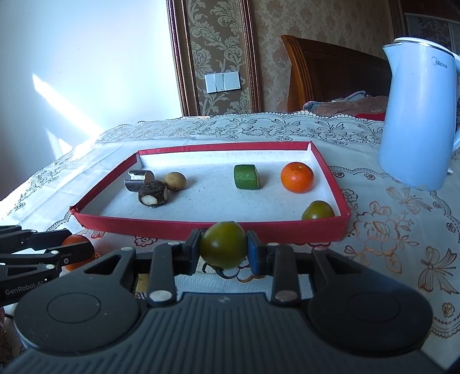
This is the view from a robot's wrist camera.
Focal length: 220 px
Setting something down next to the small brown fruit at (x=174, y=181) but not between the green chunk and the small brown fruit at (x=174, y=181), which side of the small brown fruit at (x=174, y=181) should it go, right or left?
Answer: left
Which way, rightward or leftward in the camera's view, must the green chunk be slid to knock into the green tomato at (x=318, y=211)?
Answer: rightward
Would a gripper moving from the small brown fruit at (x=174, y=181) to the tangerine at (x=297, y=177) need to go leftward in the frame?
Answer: no
